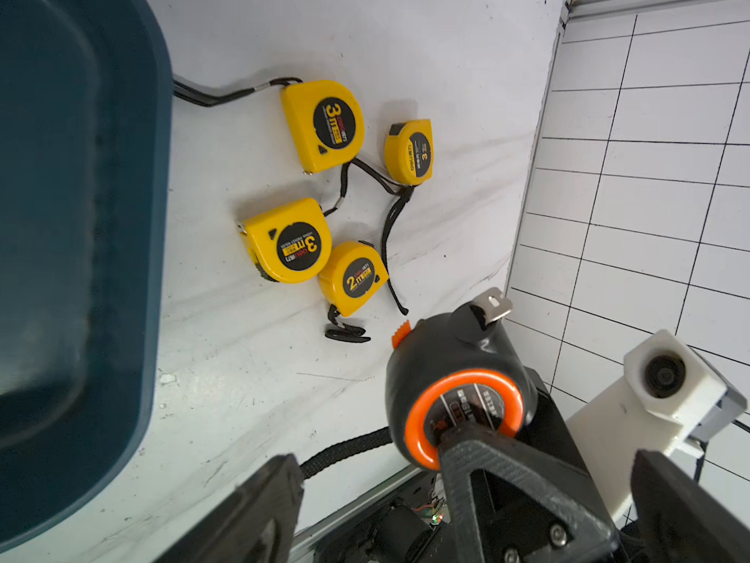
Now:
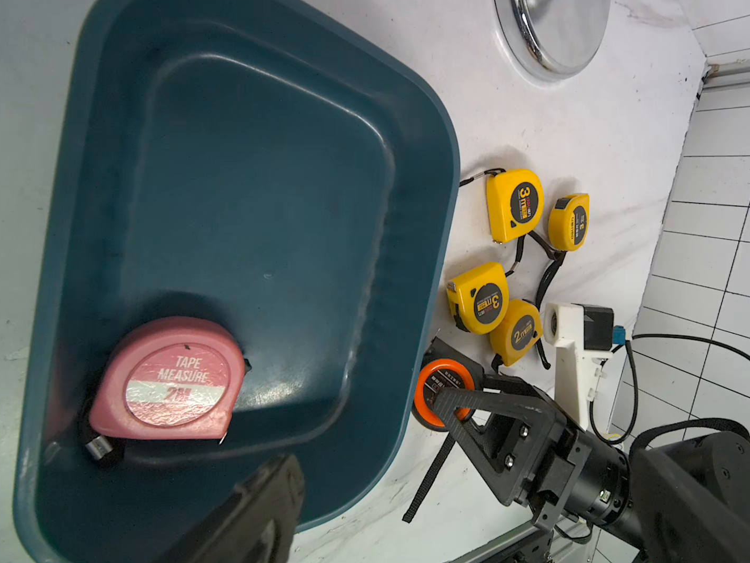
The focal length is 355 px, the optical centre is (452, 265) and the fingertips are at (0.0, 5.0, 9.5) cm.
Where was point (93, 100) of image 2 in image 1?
out of view
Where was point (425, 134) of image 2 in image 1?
[109, 6]
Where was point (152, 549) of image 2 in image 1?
out of view
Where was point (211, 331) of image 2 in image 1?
out of view
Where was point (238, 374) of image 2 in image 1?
out of view
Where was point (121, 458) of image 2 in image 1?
out of view
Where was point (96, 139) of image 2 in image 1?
out of view
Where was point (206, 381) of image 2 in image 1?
out of view
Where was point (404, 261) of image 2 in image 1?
[125, 192]
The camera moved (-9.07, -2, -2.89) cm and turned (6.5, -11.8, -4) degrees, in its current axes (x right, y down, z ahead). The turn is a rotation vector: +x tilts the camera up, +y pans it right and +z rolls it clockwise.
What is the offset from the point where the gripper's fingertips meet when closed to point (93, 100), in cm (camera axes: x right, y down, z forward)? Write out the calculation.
Same point in image 1: out of view, so can't triangulate
Depth by eye ≈ 12.4 cm
Right of the camera ≈ -12.6 cm
Down from the camera ≈ -5.4 cm
Offset = (right, down, depth) - fingertips = (-12.6, -5.4, 12.4) - (0.0, 5.0, 9.5) = (-12.6, -10.4, 2.9) cm
Between the fingers? no
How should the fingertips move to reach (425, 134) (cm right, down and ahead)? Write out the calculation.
Same point in image 1: (109, 6)
Lens distortion: small
Corrected for the turn = (109, 6) rotated by (-6.5, 11.8, 4) degrees = (258, 78)
Parallax in x = 258 - 425 = -167 px
Pixels from centre = 258 - 452 = -194 px
Depth = (focal length × move right - pixels from centre × move ahead) / parallax = (355 × (-9.07) - (-194) × (-2.89)) / (-167) = (-3219.85 - 560.66) / (-167) = -3780.51 / (-167) = 22.6 cm
Right of the camera ≈ -1.8 cm
Down from the camera ≈ -7.9 cm
Offset = (right, down, depth) - fingertips = (-1.8, -7.9, 22.6) - (0.0, 5.0, 9.5) = (-1.8, -12.9, 13.1) cm
Between the fingers? no
